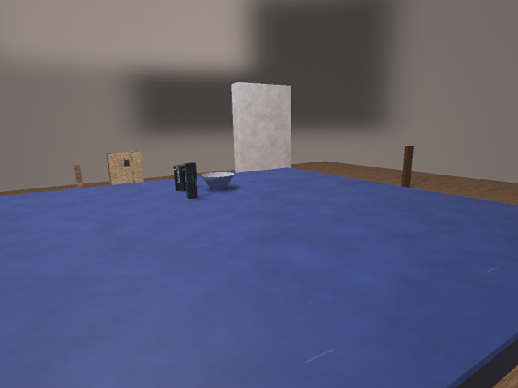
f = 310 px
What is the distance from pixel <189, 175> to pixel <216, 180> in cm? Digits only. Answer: 9.2
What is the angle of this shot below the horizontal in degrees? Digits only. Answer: 12
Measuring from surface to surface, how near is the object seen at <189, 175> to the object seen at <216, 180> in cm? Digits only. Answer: 6.0
